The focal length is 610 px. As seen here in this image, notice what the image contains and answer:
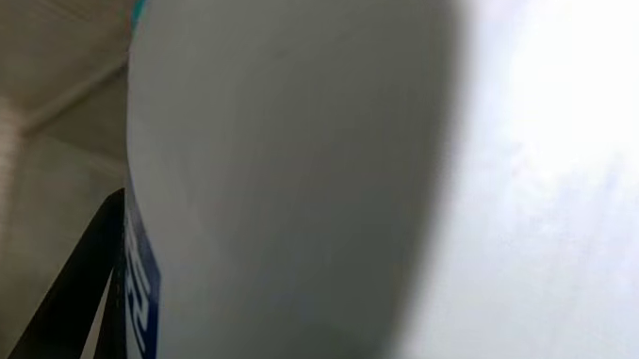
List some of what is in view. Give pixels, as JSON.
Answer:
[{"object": "white bottle", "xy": [455, 183]}]

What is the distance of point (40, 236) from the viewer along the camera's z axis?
75.0cm

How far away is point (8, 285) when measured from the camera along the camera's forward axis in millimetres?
689

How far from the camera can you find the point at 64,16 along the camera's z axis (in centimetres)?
52.0

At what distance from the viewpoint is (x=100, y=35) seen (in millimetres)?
539
